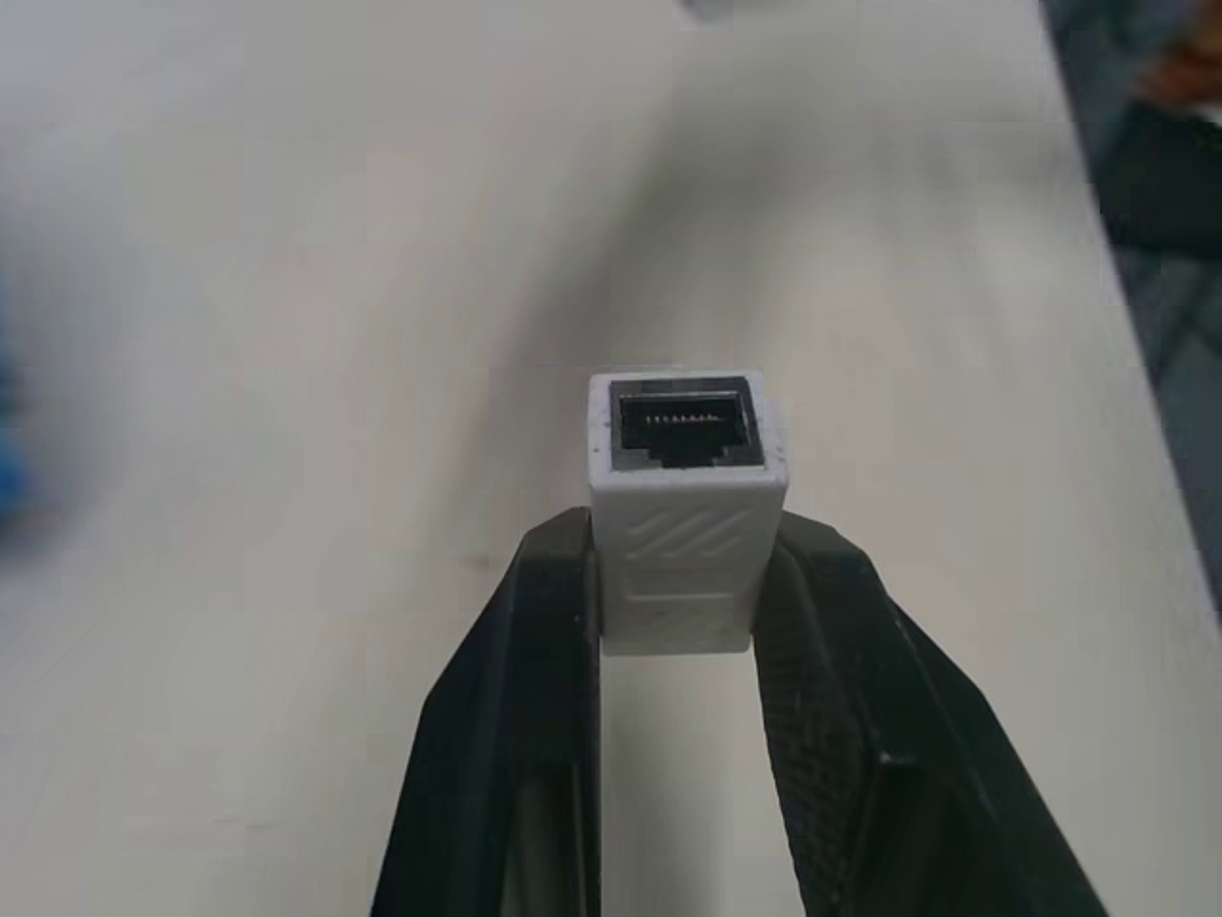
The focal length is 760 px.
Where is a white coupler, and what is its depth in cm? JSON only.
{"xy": [684, 501], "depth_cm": 7.8}
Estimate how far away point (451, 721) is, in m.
0.063
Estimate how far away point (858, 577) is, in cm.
7.5
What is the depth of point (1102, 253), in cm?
26.6
